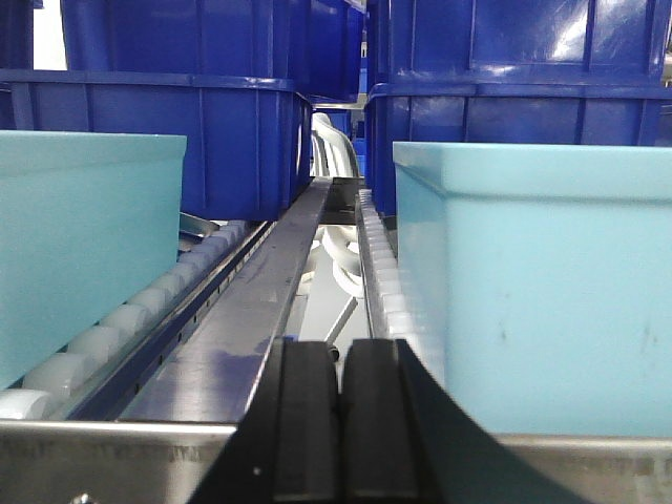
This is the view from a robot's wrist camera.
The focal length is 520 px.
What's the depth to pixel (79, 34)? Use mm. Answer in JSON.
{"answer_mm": 663}
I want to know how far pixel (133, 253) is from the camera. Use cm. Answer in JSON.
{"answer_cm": 37.4}
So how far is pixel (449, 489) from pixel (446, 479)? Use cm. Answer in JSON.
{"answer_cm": 0.2}
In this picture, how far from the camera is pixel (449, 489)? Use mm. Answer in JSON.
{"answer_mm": 64}
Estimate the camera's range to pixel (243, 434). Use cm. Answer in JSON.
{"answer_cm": 8.1}
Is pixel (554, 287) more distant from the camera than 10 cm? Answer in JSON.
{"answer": true}
